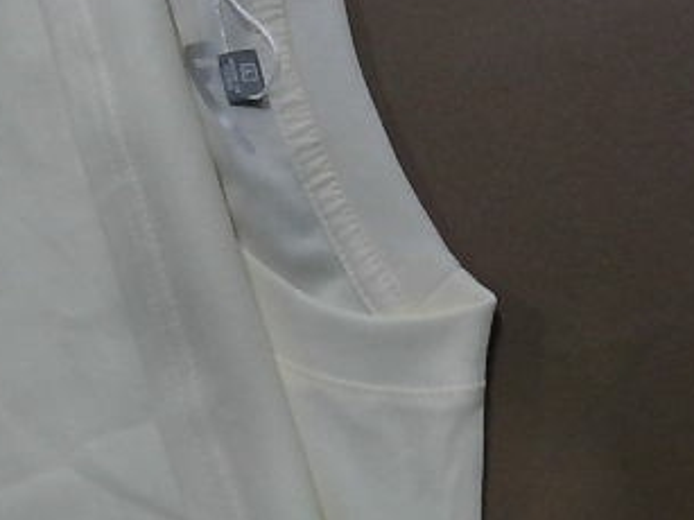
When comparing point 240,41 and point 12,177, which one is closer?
point 240,41

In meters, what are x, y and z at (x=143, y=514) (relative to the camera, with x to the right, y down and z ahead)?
(-0.059, 0.075, 0.313)

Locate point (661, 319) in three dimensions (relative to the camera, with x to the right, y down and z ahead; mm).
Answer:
(81, 15, 264)

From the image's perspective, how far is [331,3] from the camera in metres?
0.292

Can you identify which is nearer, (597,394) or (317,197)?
(597,394)

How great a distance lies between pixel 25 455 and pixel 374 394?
0.114 metres

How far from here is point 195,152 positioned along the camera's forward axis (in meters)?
0.301

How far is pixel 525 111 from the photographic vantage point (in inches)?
10.88

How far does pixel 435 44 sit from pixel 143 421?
138 millimetres

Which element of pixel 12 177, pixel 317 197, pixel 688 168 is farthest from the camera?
pixel 12 177

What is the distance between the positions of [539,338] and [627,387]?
26 mm

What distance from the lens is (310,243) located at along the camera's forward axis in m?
0.295

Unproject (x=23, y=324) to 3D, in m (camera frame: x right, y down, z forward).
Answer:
(-0.096, 0.019, 0.324)

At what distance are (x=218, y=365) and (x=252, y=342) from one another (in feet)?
0.041

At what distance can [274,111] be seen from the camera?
29.7 cm

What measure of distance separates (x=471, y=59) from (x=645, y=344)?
89 millimetres

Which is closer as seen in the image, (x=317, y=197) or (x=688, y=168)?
(x=688, y=168)

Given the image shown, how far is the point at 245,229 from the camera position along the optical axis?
30.2 centimetres

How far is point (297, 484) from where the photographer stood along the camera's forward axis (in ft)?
0.968

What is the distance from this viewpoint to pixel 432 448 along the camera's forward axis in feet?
0.918

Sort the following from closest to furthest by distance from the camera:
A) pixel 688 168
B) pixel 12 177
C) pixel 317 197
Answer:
pixel 688 168, pixel 317 197, pixel 12 177

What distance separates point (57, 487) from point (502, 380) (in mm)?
140

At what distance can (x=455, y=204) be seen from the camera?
0.283 meters
